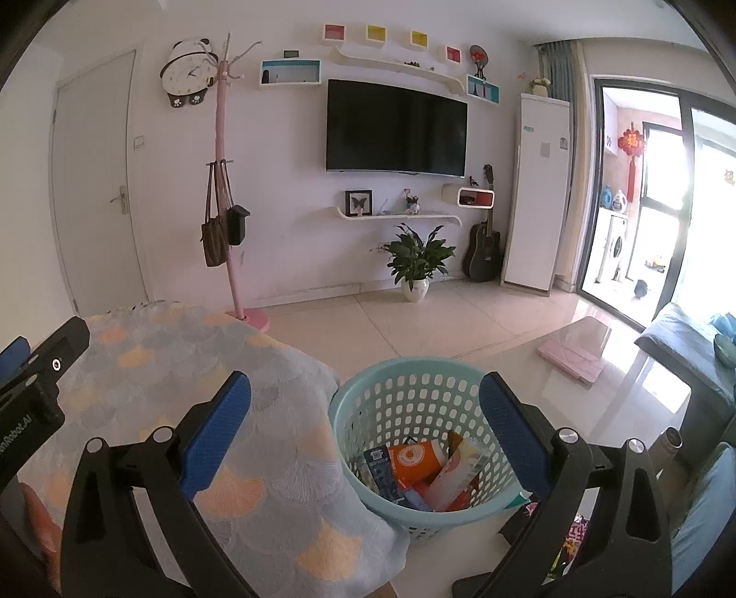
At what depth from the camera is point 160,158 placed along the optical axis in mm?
1193

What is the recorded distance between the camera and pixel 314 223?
1735 mm

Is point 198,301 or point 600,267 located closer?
point 198,301

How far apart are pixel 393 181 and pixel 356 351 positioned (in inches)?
44.82

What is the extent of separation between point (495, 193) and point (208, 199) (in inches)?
83.71

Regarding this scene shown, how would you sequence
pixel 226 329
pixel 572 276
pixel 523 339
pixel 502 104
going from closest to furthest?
pixel 226 329 < pixel 523 339 < pixel 502 104 < pixel 572 276

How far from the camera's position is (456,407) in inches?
16.24

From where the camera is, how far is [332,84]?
4.359 feet

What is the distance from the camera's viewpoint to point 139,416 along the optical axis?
0.189 metres

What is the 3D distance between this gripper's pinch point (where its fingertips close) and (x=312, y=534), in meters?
0.124

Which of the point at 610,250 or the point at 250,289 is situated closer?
the point at 250,289

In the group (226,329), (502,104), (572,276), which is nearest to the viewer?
(226,329)

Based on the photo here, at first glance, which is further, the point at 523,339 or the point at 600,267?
the point at 600,267

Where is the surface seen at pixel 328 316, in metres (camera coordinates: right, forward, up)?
(-0.249, 1.765, -0.108)

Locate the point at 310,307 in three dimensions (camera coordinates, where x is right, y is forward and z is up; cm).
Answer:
(-37.9, 185.5, -5.7)

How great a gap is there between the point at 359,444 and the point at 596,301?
265.9cm

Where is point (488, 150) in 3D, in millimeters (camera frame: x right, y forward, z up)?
(976, 1919, 1202)

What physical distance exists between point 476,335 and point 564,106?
190.8 cm

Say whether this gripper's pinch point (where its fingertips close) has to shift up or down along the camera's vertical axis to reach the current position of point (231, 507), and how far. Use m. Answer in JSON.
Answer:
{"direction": "down", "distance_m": 0.110}

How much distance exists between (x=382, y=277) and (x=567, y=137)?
6.130 feet

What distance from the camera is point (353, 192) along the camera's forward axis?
5.681ft

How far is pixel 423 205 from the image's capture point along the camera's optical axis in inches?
76.80

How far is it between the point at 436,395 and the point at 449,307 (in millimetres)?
1542

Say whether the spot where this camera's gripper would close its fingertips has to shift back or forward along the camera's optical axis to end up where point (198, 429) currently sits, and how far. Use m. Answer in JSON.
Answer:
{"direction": "back", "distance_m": 0.063}

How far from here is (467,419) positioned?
0.404m

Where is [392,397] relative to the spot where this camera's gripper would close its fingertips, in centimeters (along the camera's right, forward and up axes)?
(3.6, 28.9, -11.5)

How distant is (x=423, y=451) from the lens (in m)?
0.386
